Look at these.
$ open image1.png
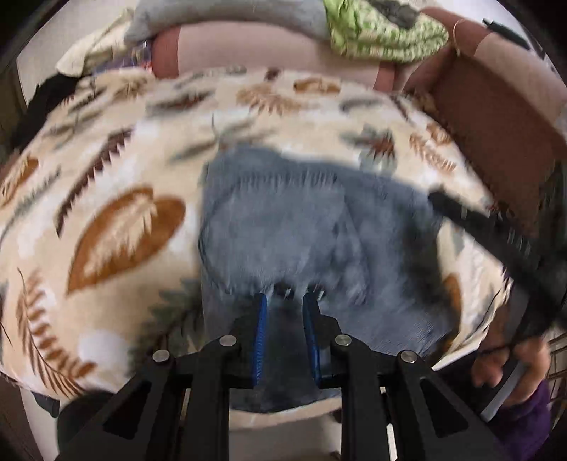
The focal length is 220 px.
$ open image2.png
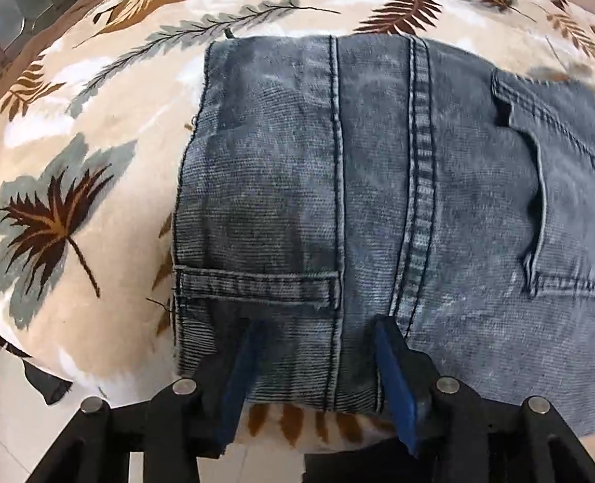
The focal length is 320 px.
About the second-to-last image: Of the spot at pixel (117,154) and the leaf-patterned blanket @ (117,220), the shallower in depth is the leaf-patterned blanket @ (117,220).
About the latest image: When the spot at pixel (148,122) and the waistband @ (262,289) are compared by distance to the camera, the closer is the waistband @ (262,289).
